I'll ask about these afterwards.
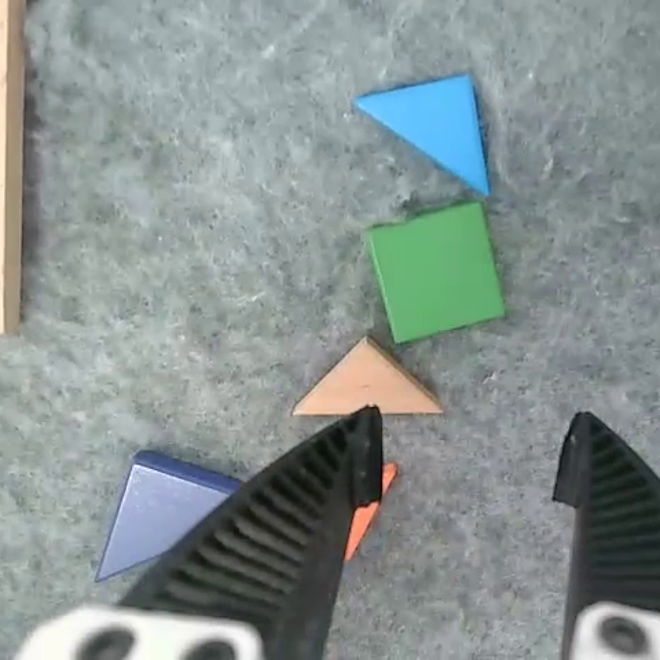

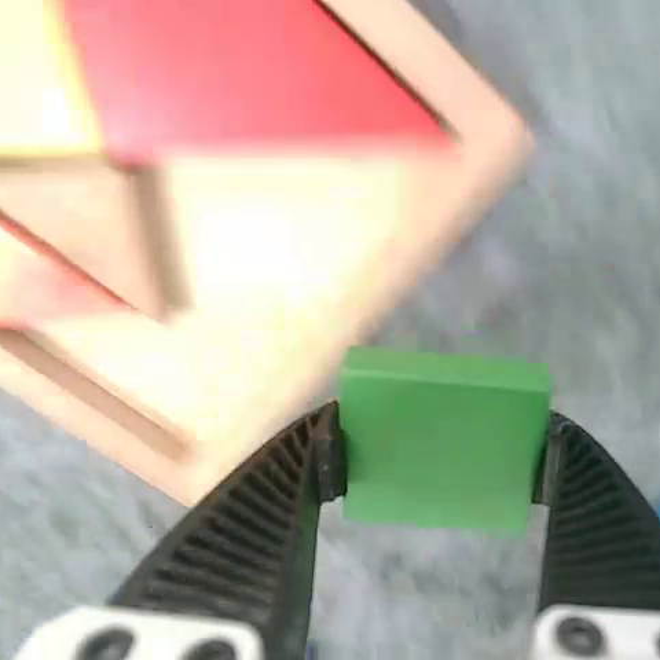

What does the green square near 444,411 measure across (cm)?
3.8 cm
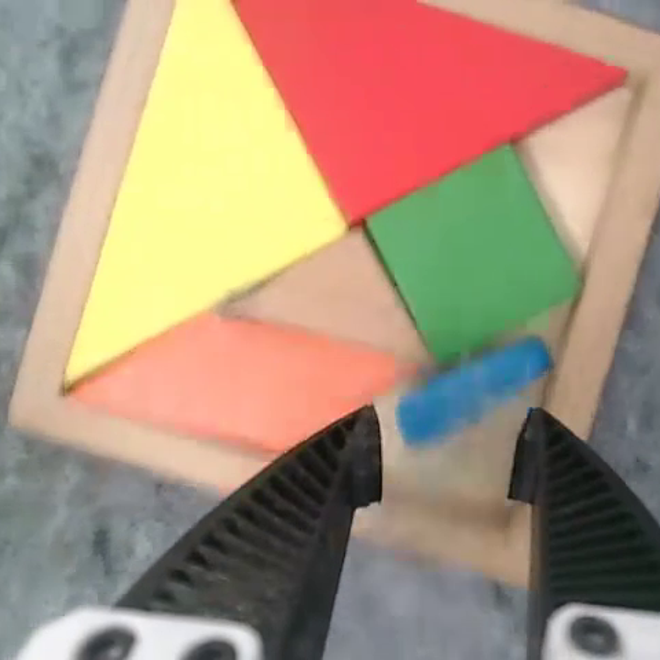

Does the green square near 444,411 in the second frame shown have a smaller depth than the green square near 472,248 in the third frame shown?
yes
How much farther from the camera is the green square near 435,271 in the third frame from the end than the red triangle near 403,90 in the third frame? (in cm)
4.6 cm
